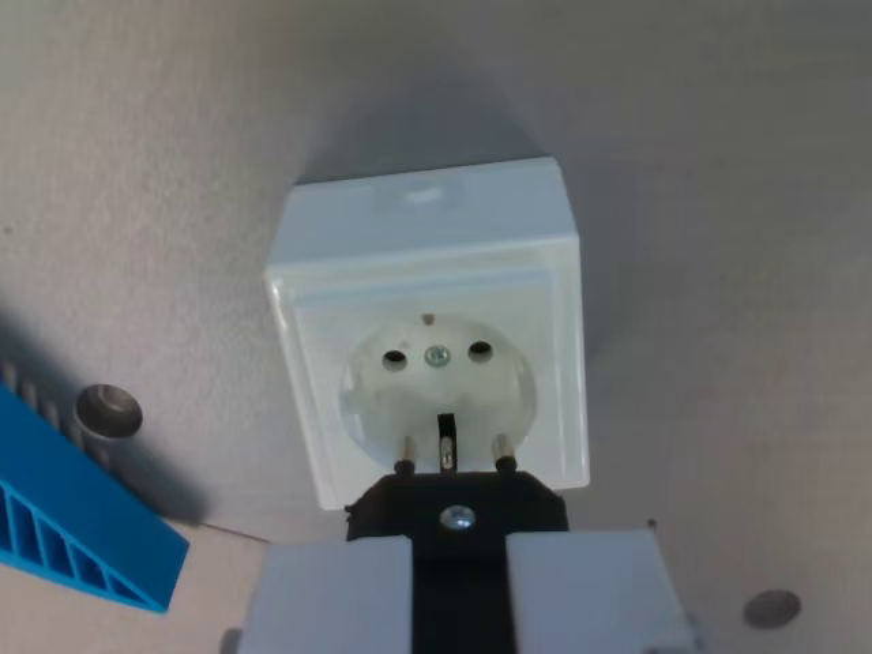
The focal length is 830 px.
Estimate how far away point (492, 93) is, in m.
0.18
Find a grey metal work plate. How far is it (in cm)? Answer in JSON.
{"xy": [703, 126], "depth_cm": 18.5}
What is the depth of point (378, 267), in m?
0.15
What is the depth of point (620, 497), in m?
0.24
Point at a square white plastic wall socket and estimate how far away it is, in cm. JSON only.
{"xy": [425, 289], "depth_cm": 15.3}
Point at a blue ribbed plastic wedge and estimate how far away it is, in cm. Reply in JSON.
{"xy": [74, 527], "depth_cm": 21.2}
